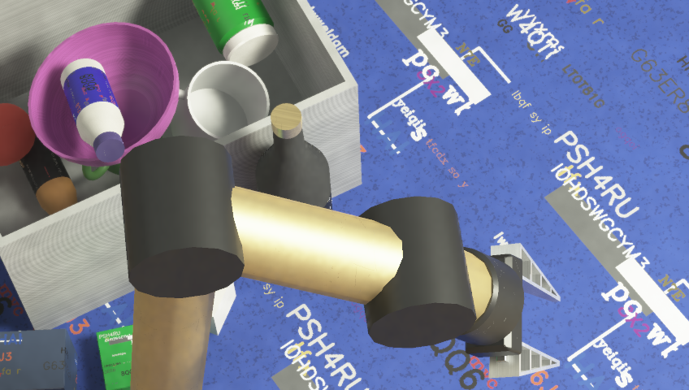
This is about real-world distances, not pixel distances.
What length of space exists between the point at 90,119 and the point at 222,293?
240mm

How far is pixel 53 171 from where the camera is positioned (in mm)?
1992

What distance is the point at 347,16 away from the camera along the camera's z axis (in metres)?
2.13

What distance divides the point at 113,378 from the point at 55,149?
25.1 cm

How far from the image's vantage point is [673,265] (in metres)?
1.97

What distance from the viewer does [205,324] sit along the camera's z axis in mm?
1411

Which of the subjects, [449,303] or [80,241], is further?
[80,241]

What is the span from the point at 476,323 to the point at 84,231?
55.1 cm

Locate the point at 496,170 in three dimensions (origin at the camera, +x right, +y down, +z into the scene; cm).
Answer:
(17.3, -2.8, 202.8)

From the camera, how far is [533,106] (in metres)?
2.06

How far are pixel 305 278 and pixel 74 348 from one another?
2.209 ft

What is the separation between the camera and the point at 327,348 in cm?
193.4

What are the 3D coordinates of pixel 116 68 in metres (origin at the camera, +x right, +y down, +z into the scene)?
(-0.248, -0.138, 1.942)

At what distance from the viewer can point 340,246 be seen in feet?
4.28

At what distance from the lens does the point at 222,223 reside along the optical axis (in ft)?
4.11

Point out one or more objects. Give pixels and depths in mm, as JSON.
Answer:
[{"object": "mug", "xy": [220, 101], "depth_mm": 2015}, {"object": "jar", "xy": [239, 28], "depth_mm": 1923}]

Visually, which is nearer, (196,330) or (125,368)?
(196,330)

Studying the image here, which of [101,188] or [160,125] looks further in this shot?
[101,188]
